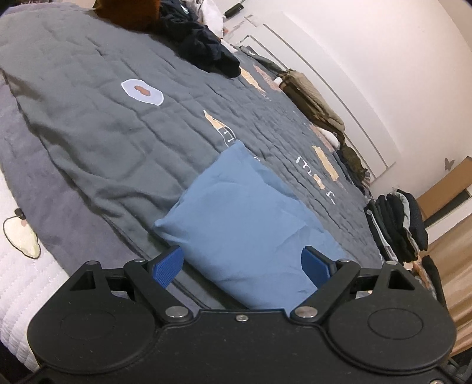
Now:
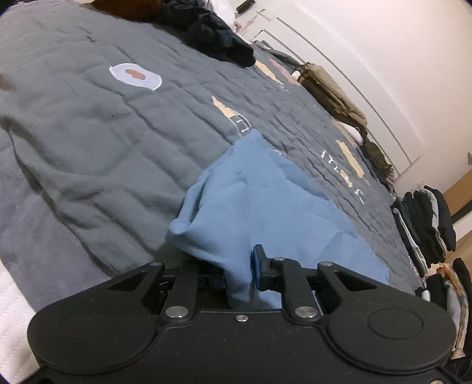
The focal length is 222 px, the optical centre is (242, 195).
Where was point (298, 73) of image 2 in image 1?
[280, 79]
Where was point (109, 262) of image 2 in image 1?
[136, 242]
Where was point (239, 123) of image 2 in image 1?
[226, 134]
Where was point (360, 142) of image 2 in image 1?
[337, 147]
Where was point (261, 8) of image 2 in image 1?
[249, 13]
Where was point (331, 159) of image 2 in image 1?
[305, 164]
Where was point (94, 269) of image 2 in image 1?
[123, 248]
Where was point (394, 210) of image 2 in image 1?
[367, 211]
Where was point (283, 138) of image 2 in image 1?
[262, 146]
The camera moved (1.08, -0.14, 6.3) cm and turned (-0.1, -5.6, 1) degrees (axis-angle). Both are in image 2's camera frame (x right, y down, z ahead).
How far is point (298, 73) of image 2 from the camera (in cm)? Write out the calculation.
In image 1: (280, 79)
Lens distortion: too large to triangulate
Depth ≈ 130.7 cm
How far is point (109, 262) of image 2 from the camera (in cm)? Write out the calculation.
In image 1: (136, 242)
Lens distortion: too large to triangulate
Depth ≈ 11.6 cm
